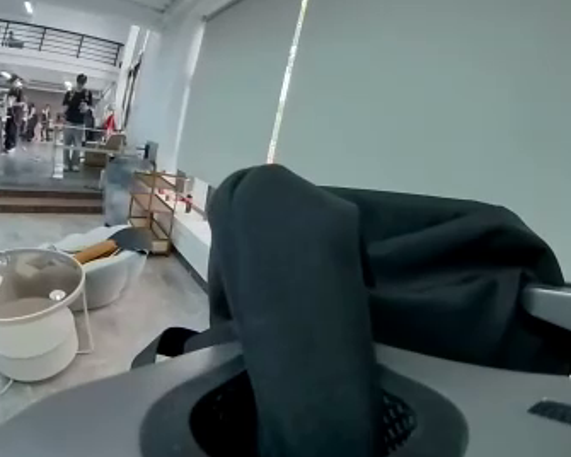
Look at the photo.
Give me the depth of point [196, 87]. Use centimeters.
243 centimeters
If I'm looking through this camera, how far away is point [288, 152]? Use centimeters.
151 centimeters
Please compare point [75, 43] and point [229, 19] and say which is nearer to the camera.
Point [229, 19]
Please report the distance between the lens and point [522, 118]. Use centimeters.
67 centimeters
